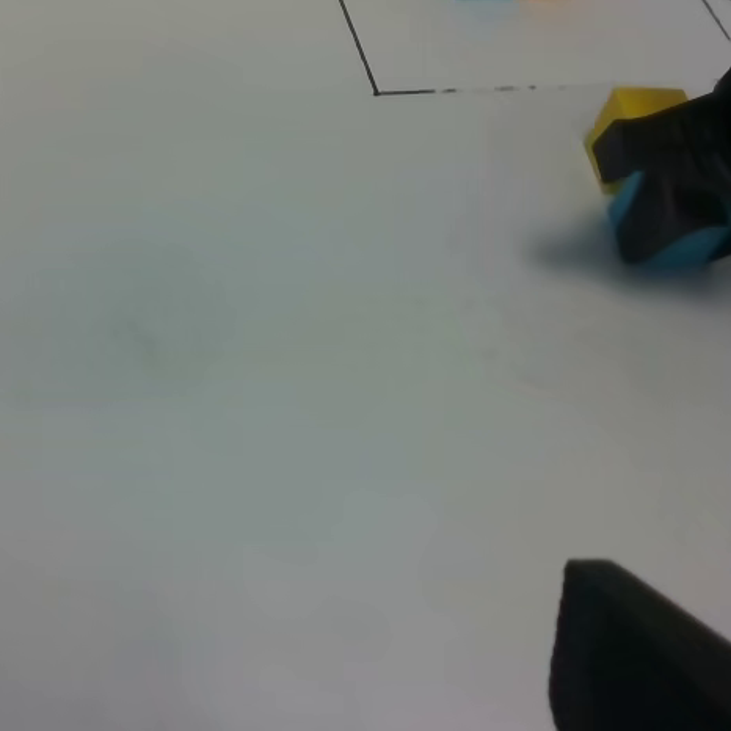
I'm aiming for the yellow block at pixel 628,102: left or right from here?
I'd say right.
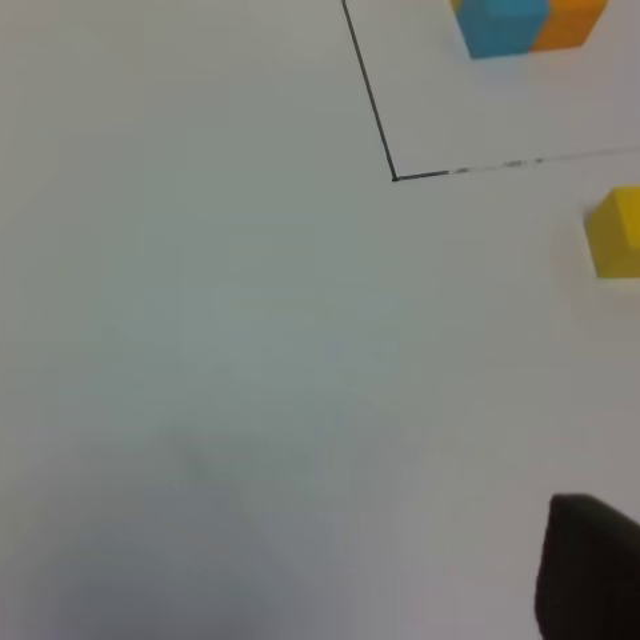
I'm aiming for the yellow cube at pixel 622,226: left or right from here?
I'd say right.
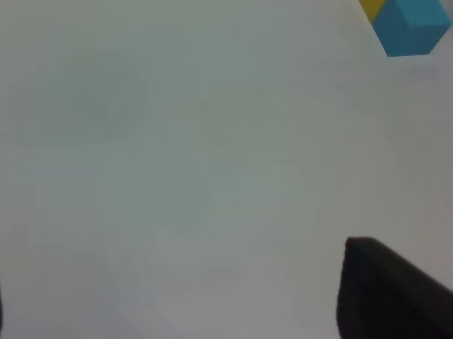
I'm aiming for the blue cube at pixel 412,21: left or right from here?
I'd say right.
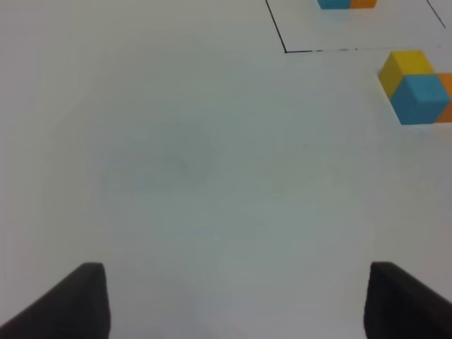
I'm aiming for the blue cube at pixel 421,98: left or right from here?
I'd say right.
